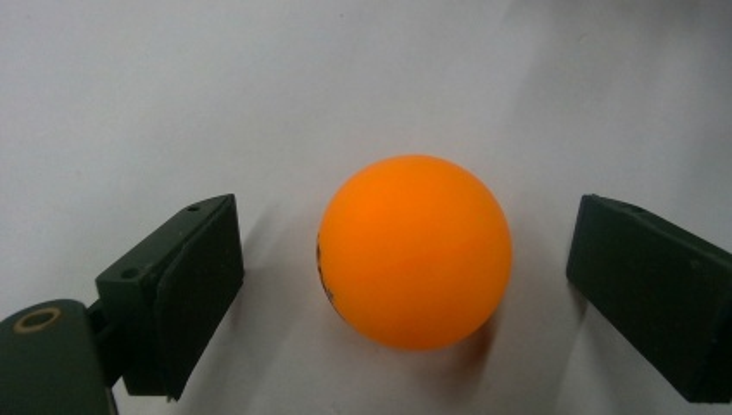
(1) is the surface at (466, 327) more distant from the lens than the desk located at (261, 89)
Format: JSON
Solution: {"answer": false}
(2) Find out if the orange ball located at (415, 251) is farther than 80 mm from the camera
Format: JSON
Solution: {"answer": false}
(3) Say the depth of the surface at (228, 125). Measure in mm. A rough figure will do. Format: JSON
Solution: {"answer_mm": 120}
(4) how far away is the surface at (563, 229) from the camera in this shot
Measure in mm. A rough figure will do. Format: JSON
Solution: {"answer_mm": 102}
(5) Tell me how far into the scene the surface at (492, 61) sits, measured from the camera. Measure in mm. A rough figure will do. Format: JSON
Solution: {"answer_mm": 130}
